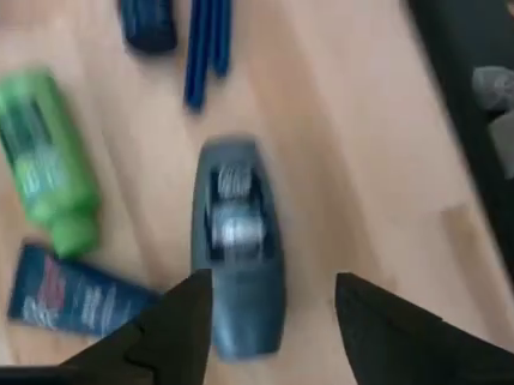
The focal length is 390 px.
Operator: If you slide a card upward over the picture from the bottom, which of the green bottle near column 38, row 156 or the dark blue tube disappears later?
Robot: the green bottle
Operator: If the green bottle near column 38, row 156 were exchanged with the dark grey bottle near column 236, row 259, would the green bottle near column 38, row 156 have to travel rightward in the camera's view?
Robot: yes
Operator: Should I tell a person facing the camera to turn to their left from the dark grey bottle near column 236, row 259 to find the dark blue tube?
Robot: no
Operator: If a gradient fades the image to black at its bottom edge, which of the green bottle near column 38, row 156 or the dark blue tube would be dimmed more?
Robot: the dark blue tube
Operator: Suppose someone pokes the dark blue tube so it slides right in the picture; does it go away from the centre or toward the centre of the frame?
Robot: toward the centre
